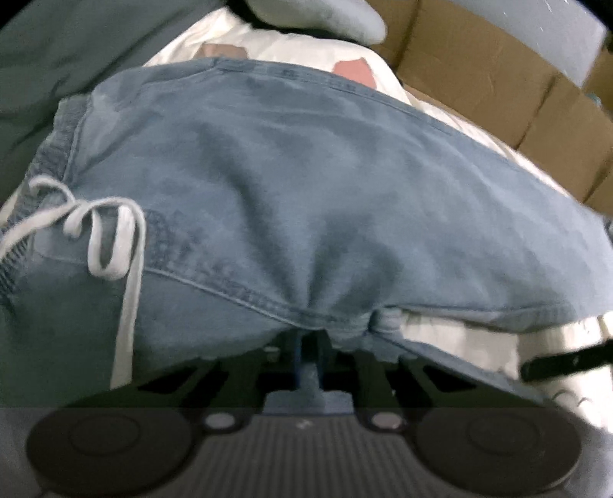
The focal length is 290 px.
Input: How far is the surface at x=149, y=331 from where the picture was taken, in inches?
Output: approximately 5.1 in
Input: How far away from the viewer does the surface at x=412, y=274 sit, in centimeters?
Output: approximately 16.9 cm
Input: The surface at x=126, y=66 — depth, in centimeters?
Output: approximately 20.5 cm
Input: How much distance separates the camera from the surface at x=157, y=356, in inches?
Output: approximately 4.9 in
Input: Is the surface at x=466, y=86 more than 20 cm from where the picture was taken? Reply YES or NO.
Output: YES
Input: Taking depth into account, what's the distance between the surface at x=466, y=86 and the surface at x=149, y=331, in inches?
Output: approximately 24.2 in
